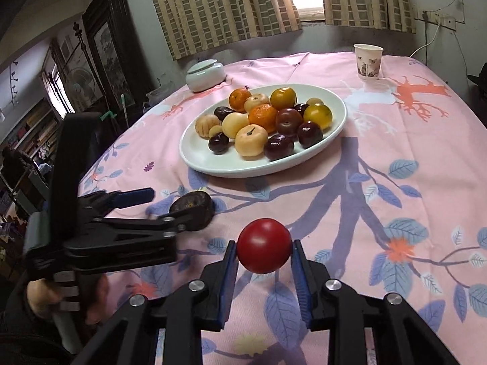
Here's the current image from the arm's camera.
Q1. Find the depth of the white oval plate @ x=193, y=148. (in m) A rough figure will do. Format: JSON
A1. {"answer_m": 0.31}

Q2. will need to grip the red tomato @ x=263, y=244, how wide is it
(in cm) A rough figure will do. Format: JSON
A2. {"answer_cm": 3}

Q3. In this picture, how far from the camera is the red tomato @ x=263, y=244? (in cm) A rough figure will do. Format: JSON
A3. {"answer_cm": 11}

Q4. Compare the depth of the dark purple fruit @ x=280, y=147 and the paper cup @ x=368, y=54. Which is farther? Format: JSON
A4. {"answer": "paper cup"}

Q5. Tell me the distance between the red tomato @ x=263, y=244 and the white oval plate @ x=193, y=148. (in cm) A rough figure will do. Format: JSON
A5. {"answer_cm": 25}

